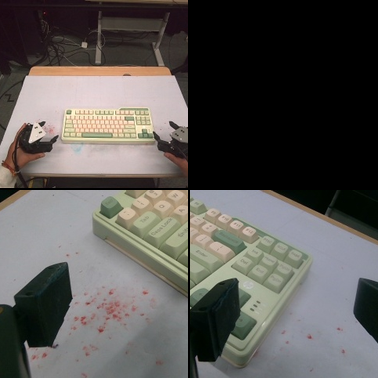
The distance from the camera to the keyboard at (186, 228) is 0.13 m.
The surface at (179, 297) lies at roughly 0.13 m from the camera.
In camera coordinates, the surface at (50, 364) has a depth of 0.15 m.
